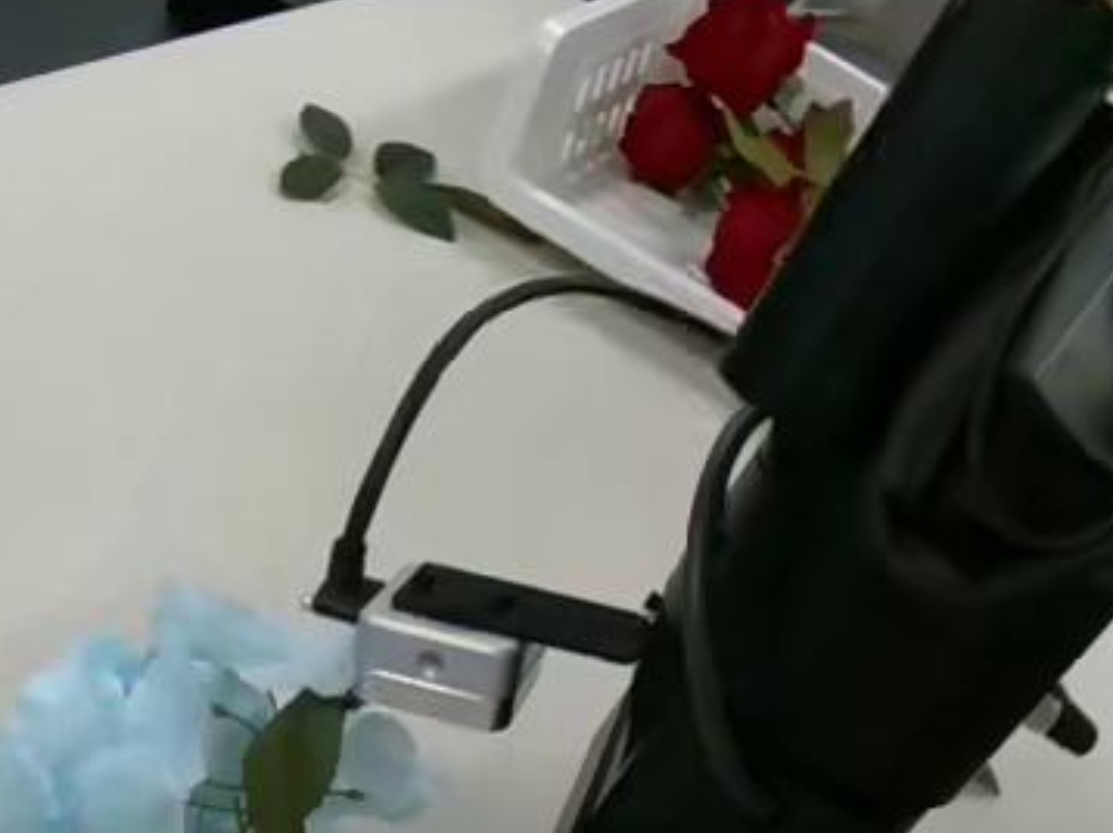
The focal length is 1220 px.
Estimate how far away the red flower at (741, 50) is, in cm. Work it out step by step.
Actual size ~ 7.2 cm
Edge pixels: (704, 91), (785, 4)
Apparent size = sqrt((785 - 704)**2 + (91 - 4)**2) = 119 px
Distance = focal length * actual size / apparent size = 1220 * 7.2 / 119 = 73.8 cm
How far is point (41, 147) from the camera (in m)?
0.634
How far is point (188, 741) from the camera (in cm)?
29.7
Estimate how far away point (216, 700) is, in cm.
30.3
